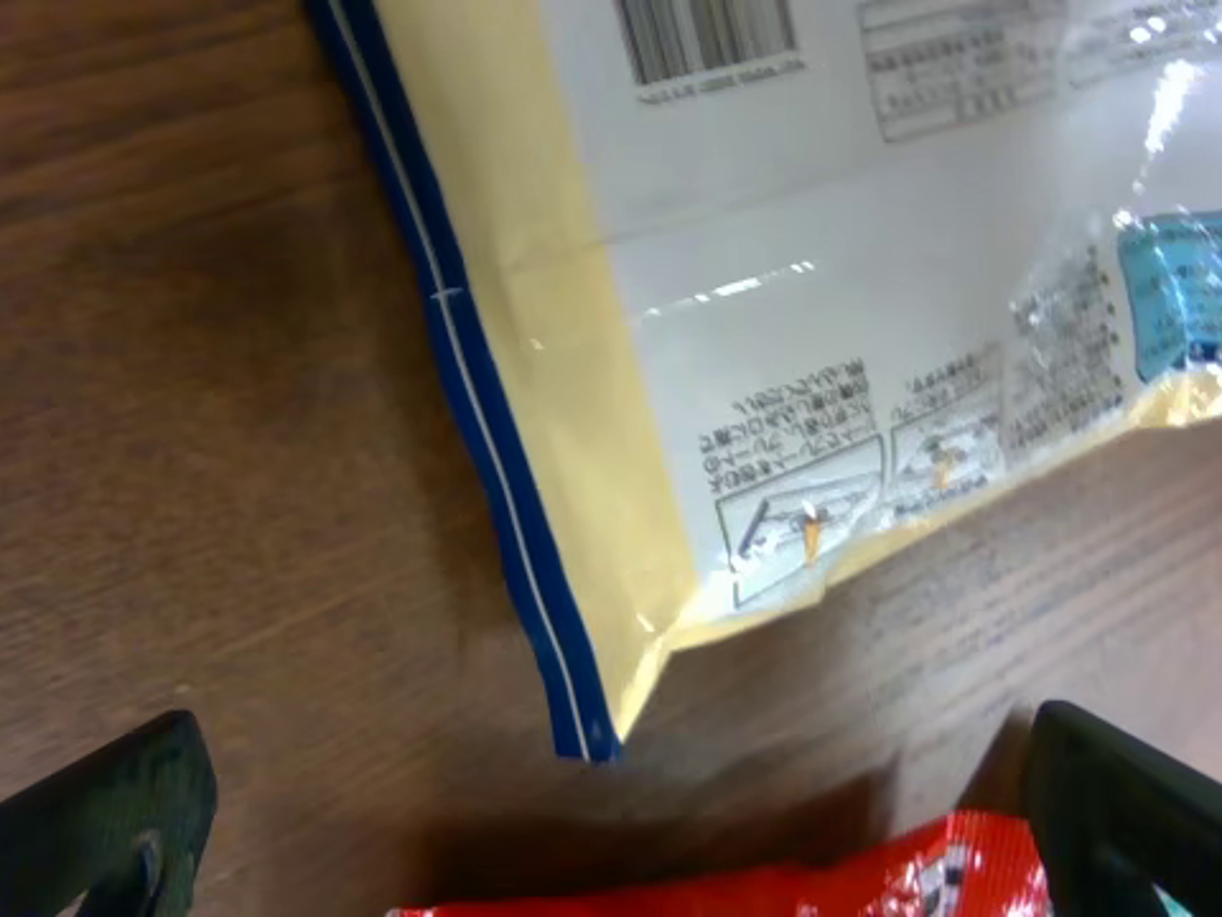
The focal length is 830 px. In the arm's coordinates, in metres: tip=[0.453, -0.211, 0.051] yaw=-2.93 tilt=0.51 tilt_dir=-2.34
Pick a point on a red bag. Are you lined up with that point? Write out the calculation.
Red bag: at (958, 869)
Going straight down, the gripper lands at: (512, 630)
Gap right in the picture ≈ 0.107 m
Gap up in the picture ≈ -0.078 m
Picture right, in the arm's axes = (cos(yaw), sin(yaw)) = (cos(-2.93), sin(-2.93)) = (-0.978, -0.210)
Picture up, in the arm's axes = (-sin(yaw), cos(yaw)) = (0.210, -0.978)
Move = gap right × picture right + gap up × picture up = 0.107 × (-0.978, -0.210) + (-0.078) × (0.210, -0.978) = (-0.121, 0.054) m
Target = tip + move = (0.453, -0.211) + (-0.121, 0.054) = (0.332, -0.157) m
Length of the move = √((-0.121)² + 0.054²) = 0.133 m
Lined up (within 0.02 m)? 0.133 ≥ 0.02, so no
